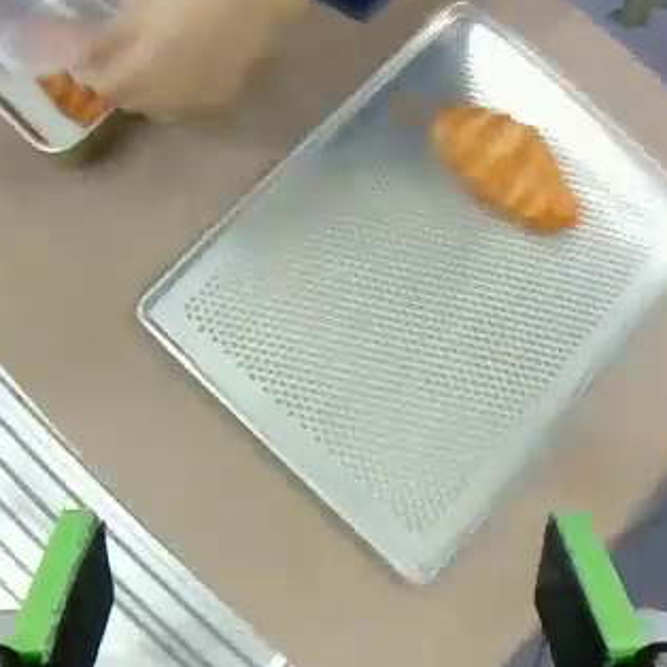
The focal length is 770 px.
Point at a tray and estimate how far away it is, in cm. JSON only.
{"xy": [402, 338], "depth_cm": 60.4}
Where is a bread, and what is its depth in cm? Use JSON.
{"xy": [493, 151], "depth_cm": 58.9}
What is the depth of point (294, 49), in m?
0.655
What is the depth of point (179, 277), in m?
0.610
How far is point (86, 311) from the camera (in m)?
0.607
